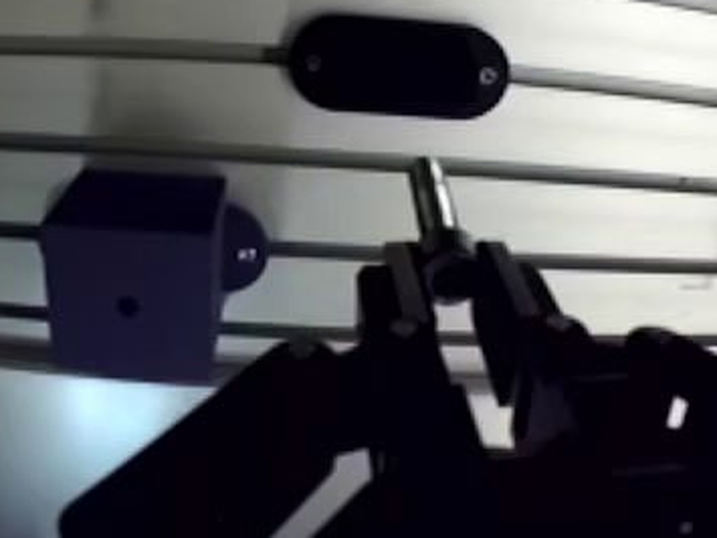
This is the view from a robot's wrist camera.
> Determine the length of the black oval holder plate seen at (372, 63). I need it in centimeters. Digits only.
10.4
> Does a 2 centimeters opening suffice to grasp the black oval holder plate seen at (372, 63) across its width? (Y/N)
N
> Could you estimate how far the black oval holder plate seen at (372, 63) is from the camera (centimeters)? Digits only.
35.6
